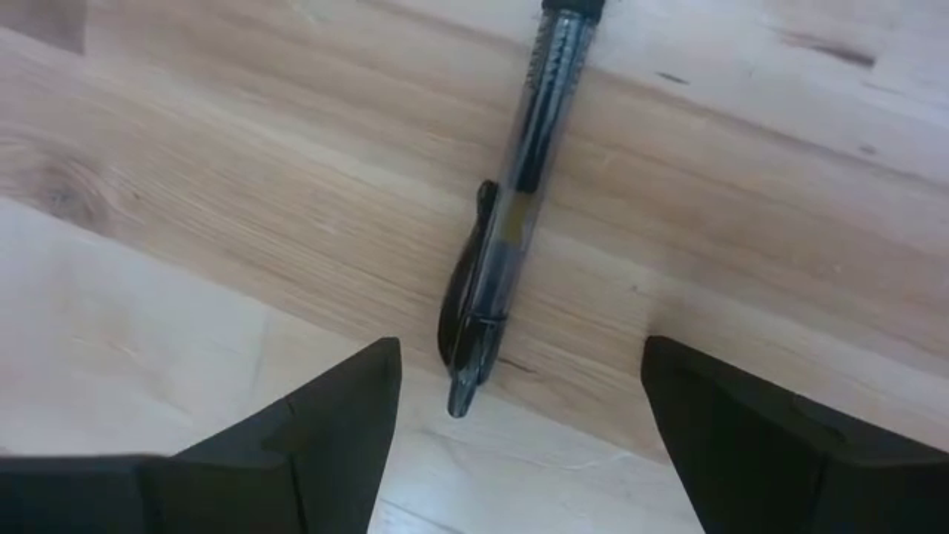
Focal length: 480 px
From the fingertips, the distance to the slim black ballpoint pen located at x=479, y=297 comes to 2.0 centimeters.
